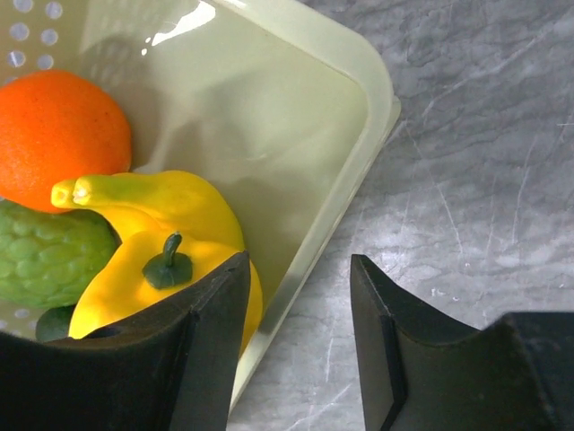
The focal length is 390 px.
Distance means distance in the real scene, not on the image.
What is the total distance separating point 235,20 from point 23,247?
6.65 inches

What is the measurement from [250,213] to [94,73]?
0.134m

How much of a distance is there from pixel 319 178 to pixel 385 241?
0.047 meters

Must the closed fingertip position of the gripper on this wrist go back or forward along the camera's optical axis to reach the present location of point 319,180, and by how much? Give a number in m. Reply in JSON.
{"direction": "forward", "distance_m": 0.056}

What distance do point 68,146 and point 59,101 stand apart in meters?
0.024

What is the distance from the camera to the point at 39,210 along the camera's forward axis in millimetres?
217

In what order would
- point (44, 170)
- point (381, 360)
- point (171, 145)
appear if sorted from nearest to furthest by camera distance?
point (381, 360)
point (44, 170)
point (171, 145)

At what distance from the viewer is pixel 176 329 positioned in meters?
0.077

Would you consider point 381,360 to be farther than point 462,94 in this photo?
No

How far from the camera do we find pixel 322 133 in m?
0.199

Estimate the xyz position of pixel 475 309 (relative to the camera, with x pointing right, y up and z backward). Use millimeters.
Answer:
(95, -47, -188)

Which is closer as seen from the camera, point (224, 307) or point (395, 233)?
point (224, 307)

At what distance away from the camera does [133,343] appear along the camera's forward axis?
0.063 meters

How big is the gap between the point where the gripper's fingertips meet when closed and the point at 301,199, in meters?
0.069

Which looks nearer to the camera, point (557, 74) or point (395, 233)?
point (557, 74)

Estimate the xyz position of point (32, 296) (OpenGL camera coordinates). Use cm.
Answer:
(-14.8, -4.7, -23.7)

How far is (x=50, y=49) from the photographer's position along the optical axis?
23.5 centimetres

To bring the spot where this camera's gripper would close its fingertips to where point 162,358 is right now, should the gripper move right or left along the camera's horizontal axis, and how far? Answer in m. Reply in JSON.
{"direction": "left", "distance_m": 0.027}

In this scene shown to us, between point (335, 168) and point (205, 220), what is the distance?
0.070 metres

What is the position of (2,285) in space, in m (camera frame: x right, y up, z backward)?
(-0.158, -0.039, -0.227)

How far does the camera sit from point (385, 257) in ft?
0.661

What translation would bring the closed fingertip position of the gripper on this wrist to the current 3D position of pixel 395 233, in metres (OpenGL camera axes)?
(0.050, 0.009, -0.046)

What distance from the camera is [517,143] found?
162mm

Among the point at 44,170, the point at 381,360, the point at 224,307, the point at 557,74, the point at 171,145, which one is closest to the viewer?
the point at 381,360

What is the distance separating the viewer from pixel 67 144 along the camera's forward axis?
19.3 centimetres

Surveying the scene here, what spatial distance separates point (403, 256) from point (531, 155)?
0.247 ft

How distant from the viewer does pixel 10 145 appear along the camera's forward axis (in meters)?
0.191
